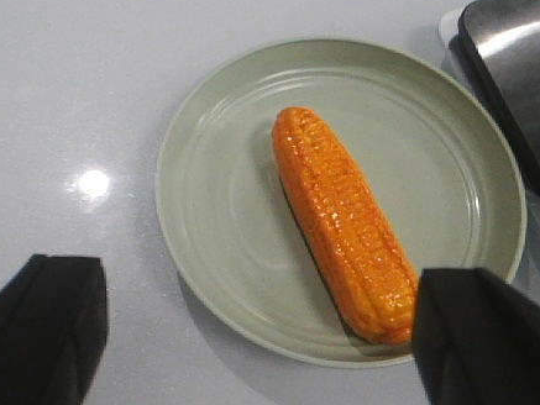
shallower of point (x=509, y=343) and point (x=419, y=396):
Point (x=509, y=343)
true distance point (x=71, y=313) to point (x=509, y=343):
65mm
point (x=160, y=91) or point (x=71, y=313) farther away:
Point (x=160, y=91)
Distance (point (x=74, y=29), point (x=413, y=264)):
265mm
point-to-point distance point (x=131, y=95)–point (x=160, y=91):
18mm
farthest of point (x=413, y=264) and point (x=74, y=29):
Point (x=74, y=29)
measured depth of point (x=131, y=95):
377mm
